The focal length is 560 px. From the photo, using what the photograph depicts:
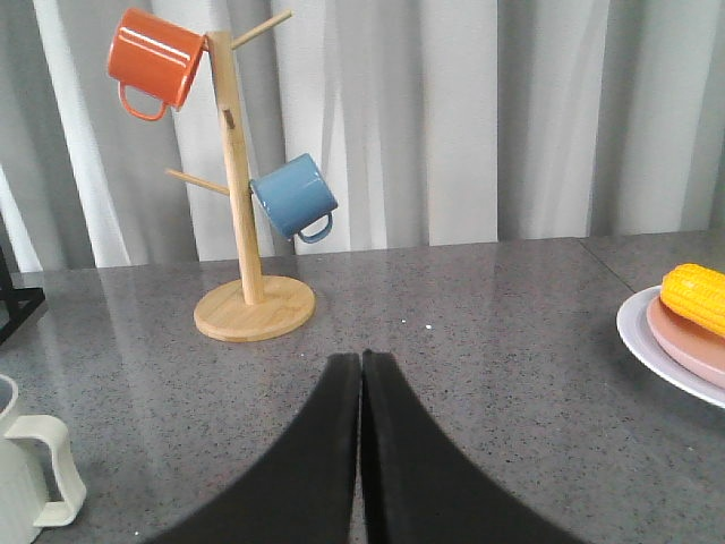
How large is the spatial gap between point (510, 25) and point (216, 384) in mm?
535

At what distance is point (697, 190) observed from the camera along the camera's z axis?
2.525 ft

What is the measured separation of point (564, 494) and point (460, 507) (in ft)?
1.185

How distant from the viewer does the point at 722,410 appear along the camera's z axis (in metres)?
0.443

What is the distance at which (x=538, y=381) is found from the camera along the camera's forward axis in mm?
487

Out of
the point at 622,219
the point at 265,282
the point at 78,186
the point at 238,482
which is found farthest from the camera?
the point at 622,219

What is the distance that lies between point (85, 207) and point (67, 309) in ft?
0.502

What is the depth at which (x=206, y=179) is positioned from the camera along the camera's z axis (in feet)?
2.354

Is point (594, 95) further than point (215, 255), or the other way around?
point (215, 255)

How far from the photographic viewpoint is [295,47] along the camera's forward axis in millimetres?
662

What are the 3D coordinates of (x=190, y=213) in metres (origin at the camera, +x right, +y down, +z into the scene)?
(-0.228, -0.061, 0.758)

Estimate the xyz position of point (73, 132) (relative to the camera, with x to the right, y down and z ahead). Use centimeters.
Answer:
(-34.4, -15.3, 67.7)

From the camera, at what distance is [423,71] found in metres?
0.696

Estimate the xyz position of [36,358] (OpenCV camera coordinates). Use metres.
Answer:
(-0.317, 0.098, 0.555)

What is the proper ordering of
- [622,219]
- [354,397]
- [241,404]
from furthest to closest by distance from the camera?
[622,219] → [241,404] → [354,397]

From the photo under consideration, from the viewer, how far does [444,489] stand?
67 millimetres

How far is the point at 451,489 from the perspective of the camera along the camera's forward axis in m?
0.067

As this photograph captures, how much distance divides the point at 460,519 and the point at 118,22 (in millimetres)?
740

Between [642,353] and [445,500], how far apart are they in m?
0.451

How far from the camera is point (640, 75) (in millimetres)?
709

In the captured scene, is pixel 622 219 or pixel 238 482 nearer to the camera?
pixel 238 482

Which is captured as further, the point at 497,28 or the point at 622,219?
the point at 622,219

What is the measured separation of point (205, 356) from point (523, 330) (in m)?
0.317
